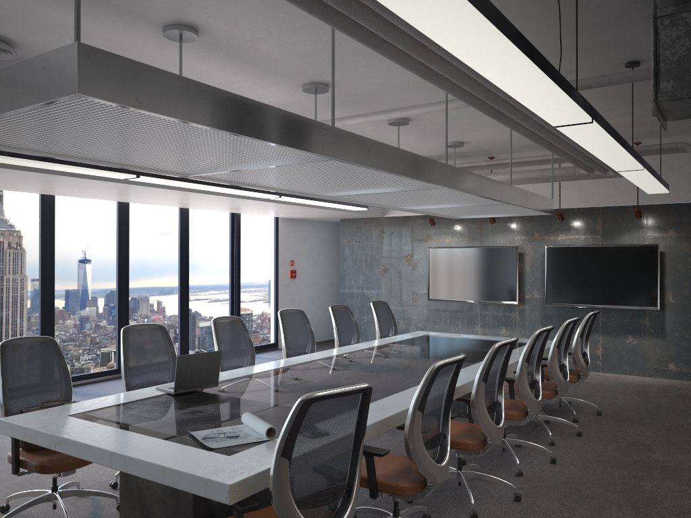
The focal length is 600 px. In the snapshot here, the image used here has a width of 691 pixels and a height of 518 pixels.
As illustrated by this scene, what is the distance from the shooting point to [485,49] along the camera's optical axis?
7.09ft

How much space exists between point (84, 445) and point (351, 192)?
3.14 metres

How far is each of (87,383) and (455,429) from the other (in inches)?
229

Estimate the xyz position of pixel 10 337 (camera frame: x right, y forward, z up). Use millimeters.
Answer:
(-4171, 7450, -979)

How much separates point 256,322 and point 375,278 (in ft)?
7.79

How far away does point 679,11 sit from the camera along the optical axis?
12.0ft

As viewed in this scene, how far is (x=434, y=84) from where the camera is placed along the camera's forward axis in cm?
376

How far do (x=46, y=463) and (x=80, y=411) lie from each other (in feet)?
1.14

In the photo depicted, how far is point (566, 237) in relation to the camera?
371 inches

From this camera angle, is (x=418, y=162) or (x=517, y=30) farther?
(x=418, y=162)

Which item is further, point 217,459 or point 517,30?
point 217,459

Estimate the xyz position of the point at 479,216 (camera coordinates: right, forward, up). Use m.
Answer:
(1.82, 8.15, 0.58)

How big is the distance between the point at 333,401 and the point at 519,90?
1.60 meters

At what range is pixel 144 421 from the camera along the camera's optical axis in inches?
138

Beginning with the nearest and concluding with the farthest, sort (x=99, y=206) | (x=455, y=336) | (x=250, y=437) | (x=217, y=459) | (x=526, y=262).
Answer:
(x=217, y=459)
(x=250, y=437)
(x=455, y=336)
(x=99, y=206)
(x=526, y=262)

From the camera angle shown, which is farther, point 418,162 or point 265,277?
point 265,277

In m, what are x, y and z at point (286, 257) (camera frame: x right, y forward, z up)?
(-1.16, 11.79, 0.02)

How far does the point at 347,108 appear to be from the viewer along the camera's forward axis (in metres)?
6.47

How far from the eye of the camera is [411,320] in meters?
10.9

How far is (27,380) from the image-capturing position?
3986 mm

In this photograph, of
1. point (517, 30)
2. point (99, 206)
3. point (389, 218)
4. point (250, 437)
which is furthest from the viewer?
point (389, 218)

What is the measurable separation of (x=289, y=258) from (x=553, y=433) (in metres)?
6.97

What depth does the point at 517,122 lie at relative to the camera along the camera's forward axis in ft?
16.1
